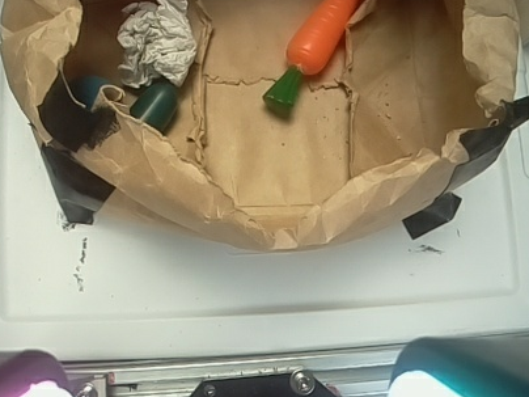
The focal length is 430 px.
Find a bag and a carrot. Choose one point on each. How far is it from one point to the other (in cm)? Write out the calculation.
Bag: at (369, 148), depth ≈ 28.8 cm
Carrot: at (310, 47), depth ≈ 28.1 cm
Difference across the image ≈ 7.7 cm
Depth difference = 28.8 - 28.1 = 0.7 cm
Distance = sqrt(difference across the image^2 + depth difference^2) = sqrt(7.7^2 + 0.7^2) = 7.7 cm
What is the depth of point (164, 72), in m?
0.274
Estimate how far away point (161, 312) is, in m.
0.291
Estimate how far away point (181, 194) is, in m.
0.173
